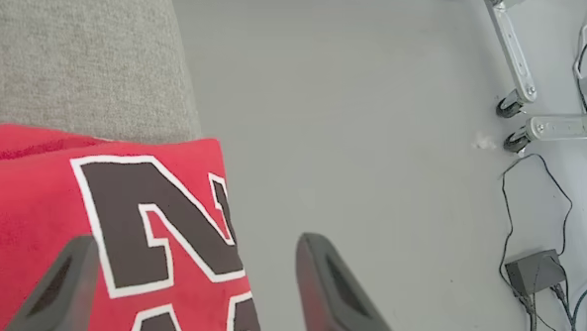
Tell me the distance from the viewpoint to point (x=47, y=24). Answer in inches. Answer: 8.3
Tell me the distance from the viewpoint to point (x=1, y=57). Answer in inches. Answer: 7.6
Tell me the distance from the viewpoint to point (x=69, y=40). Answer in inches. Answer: 8.4
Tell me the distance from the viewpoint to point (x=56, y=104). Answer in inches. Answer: 7.8
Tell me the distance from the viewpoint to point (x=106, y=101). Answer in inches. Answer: 8.3
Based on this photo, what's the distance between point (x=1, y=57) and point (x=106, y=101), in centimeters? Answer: 4.9
